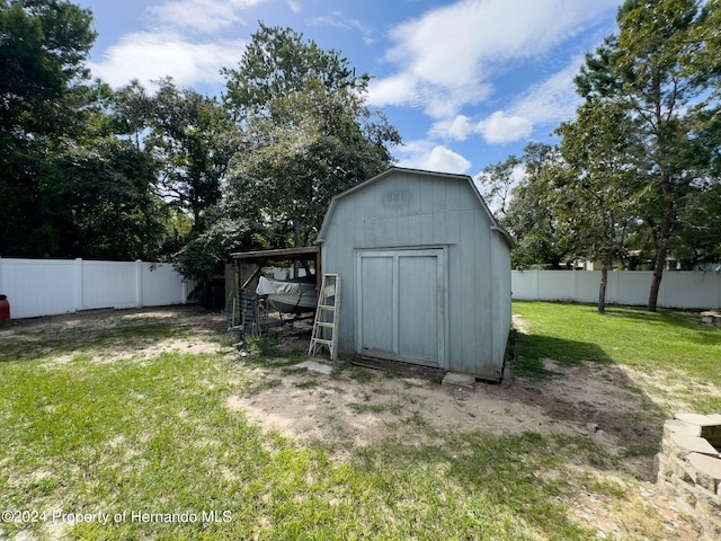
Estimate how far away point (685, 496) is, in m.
2.012
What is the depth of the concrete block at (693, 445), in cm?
212.9
